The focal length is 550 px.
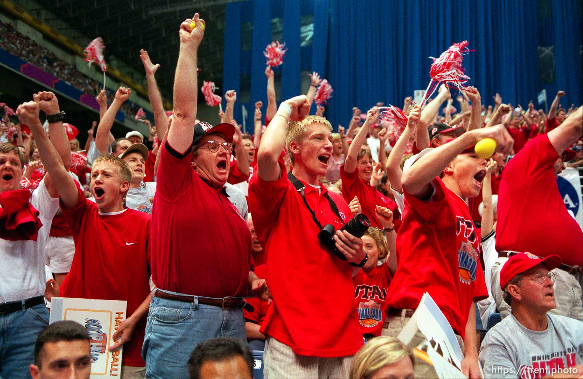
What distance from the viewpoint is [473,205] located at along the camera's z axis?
5.65 meters

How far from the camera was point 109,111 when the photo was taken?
15.1 feet

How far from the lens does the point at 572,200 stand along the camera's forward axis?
6.32 metres

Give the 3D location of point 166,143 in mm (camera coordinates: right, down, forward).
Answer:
(-555, -203, 2439)

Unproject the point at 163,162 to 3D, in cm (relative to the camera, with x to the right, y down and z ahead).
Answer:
(-57, -12, 246)

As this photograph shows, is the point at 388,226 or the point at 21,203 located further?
the point at 388,226

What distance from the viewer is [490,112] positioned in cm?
1049

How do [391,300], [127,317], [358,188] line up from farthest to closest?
[358,188] > [127,317] > [391,300]

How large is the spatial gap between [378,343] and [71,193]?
6.57ft

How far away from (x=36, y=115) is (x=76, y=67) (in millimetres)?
19386

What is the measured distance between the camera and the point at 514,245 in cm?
329

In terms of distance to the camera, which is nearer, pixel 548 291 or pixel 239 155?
pixel 548 291

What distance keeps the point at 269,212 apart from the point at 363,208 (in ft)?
7.67

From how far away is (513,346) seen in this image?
2.75m

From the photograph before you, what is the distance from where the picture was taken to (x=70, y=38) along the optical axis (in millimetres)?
20578

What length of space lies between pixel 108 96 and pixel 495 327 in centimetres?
2035

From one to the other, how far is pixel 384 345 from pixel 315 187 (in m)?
0.94

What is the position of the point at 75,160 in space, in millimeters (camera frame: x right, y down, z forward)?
(-2184, -291, 5562)

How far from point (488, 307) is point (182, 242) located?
8.79ft

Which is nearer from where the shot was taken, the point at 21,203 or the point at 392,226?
the point at 21,203

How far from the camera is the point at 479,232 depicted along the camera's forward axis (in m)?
4.70

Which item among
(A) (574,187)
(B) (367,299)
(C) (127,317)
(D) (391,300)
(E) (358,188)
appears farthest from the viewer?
(A) (574,187)

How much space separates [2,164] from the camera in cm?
360
